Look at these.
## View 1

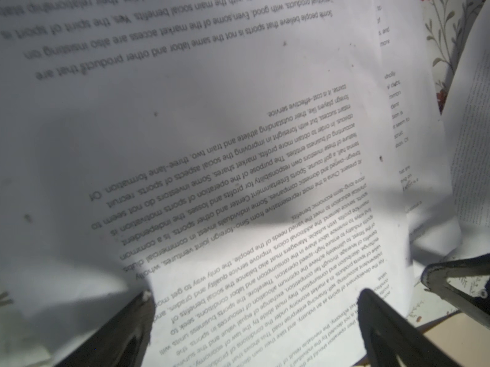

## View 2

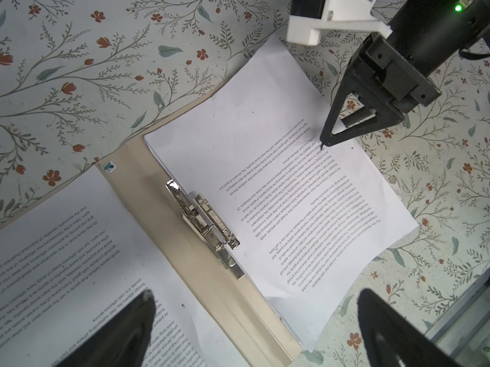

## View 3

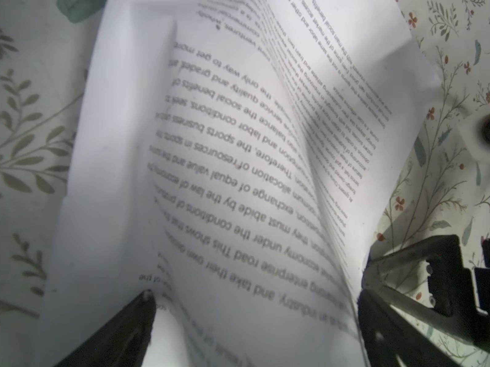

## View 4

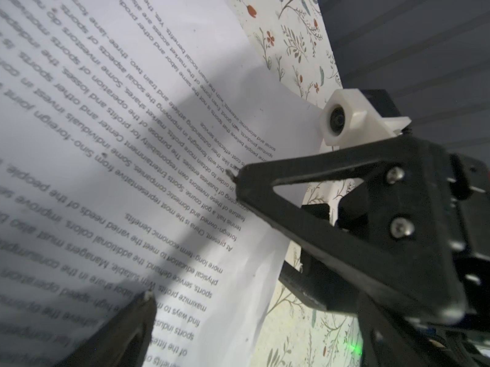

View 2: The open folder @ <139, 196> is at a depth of 9.7 in.
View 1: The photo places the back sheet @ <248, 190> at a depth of 4.3 in.
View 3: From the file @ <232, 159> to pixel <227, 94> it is 0.9 in.
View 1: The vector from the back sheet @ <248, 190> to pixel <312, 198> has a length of 1.6 in.
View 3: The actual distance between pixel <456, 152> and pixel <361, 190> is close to 5.3 in.
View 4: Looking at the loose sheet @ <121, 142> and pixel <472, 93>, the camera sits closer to the loose sheet @ <121, 142>.
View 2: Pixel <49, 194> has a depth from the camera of 9.2 in.
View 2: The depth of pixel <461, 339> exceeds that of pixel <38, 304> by 2.4 in.
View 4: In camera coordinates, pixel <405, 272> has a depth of 2.6 in.
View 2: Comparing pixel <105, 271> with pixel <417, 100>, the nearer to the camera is pixel <417, 100>.
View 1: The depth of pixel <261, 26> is 4.0 in.
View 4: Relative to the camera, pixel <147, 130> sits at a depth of 4.2 in.
